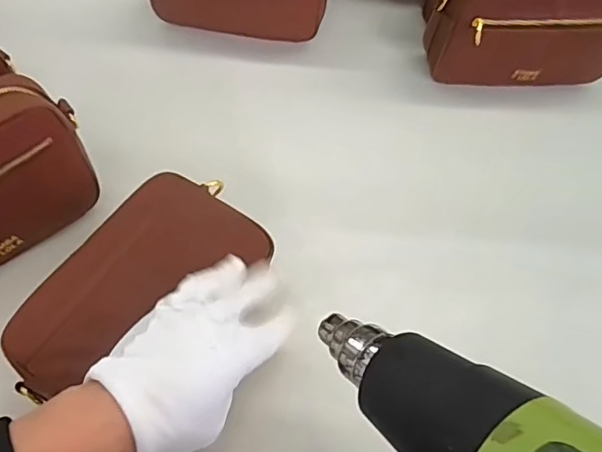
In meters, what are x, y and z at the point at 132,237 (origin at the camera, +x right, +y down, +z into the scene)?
(-0.125, 0.009, 0.381)

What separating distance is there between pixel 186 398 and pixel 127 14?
1.485 ft

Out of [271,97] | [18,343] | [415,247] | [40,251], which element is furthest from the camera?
[271,97]

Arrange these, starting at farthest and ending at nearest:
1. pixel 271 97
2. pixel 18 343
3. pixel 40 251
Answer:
pixel 271 97, pixel 40 251, pixel 18 343

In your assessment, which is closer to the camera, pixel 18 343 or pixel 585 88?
pixel 18 343

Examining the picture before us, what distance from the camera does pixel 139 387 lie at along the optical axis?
303 mm

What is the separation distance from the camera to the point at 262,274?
0.398 meters

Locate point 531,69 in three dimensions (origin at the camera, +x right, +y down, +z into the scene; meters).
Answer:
(0.231, -0.157, 0.556)

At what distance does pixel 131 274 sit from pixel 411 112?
0.359 metres

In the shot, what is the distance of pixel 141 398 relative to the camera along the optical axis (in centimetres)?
30.0

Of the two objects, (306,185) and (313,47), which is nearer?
(306,185)

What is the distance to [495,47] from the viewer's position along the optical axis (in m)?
0.525

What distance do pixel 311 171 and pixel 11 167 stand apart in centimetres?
26.5

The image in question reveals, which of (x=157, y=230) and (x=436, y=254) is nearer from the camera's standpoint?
(x=157, y=230)

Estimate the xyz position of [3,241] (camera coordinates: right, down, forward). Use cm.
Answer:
(-24.4, 1.2, 41.4)

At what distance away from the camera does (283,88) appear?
562 millimetres

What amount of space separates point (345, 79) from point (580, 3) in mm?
222

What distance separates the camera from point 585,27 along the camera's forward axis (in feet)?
1.679

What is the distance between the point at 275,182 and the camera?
0.500 m

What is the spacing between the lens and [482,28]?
50.2cm

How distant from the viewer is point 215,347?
0.323 metres

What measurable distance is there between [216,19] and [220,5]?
18mm

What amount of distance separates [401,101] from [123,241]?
1.139 ft
